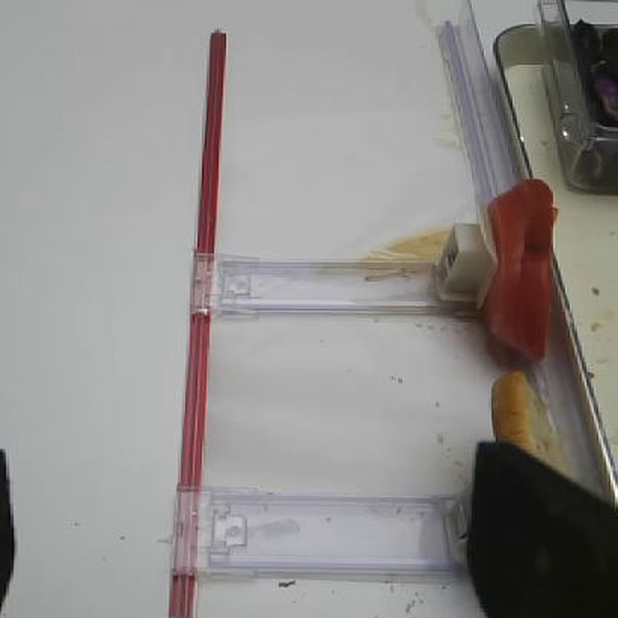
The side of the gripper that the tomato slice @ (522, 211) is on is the right.
